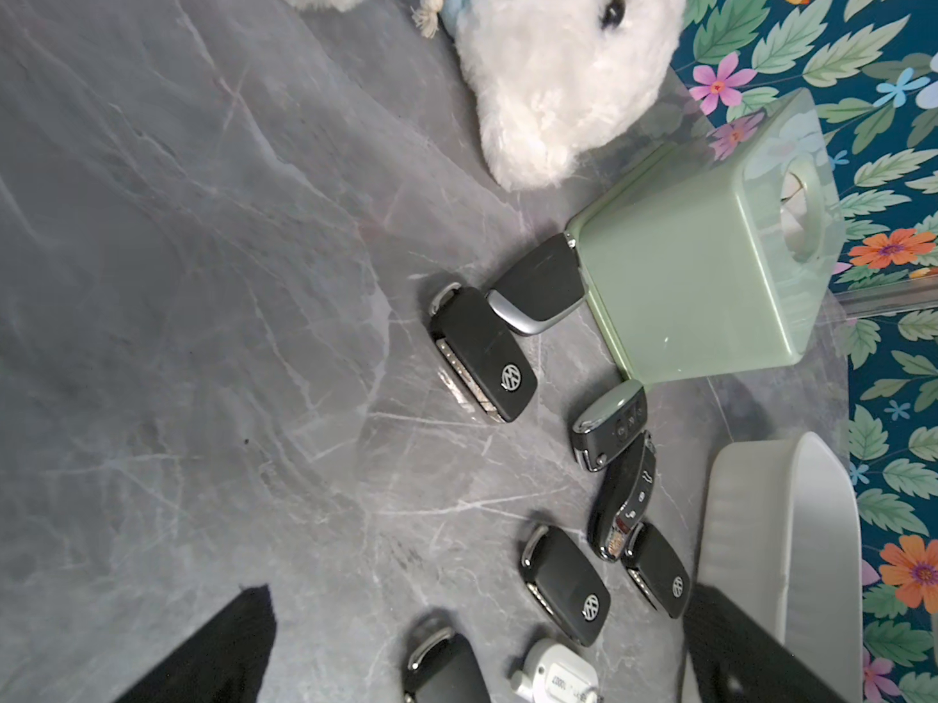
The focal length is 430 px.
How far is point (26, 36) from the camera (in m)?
0.128
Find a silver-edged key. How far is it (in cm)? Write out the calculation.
Position in the image: (535, 283)
Edges: (521, 258), (563, 317)
Apparent span = √((563 - 521)² + (317 - 258)²) = 72 px
Actual span ≈ 3.8 cm
Depth = focal length · actual span / apparent span = 430 · 3.8 / 72 = 22.7 cm
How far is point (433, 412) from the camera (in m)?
0.202
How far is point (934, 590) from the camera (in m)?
0.561
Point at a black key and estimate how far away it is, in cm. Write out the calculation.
Position in the image: (449, 690)
Edges: (405, 701), (484, 680)
Apparent span = √((484 - 405)² + (701 - 680)²) = 82 px
Actual span ≈ 3.4 cm
Depth = focal length · actual span / apparent span = 430 · 3.4 / 82 = 17.8 cm
